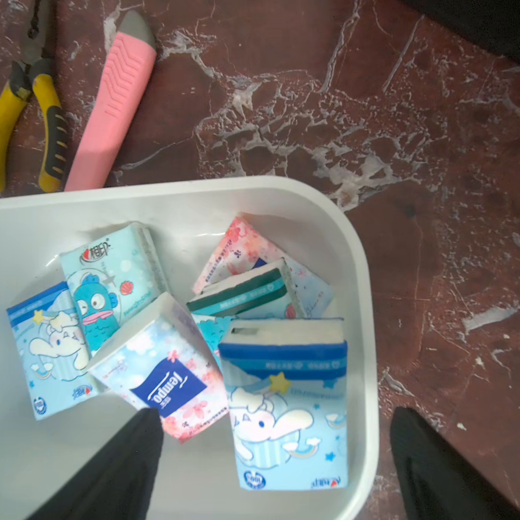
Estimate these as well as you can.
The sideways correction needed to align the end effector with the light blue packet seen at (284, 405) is 0.3 cm right.
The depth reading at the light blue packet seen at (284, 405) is 12.0 cm.
